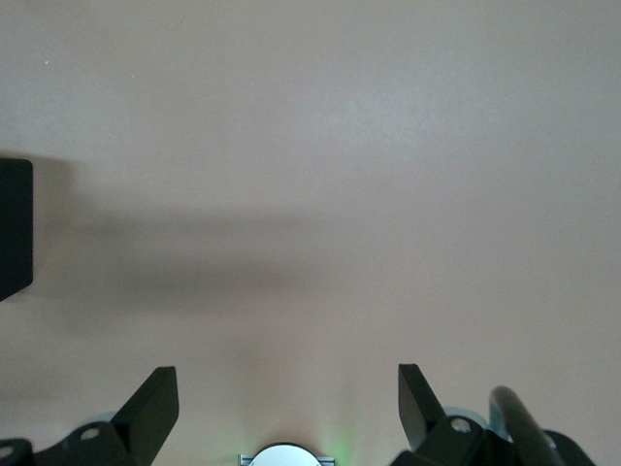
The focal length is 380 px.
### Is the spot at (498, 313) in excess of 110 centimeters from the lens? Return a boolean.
False

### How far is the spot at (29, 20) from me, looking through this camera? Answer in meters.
0.593 meters

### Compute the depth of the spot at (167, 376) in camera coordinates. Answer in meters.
0.140 meters

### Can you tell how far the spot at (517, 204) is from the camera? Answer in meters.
0.622 meters

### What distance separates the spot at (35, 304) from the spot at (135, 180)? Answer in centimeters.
30.9 centimeters

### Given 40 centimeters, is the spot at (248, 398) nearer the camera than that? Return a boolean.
False

